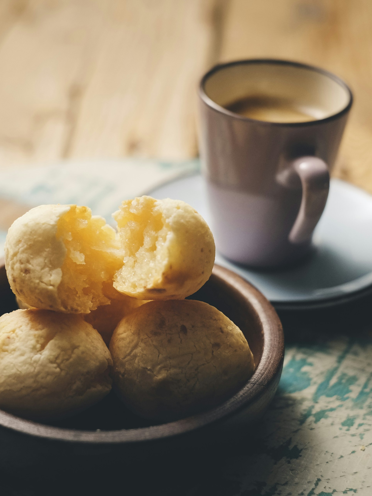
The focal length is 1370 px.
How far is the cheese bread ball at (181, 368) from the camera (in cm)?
44.7
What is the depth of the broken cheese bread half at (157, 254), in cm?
45.3
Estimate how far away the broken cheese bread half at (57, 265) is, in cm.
45.2
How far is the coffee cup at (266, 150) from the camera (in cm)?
55.4
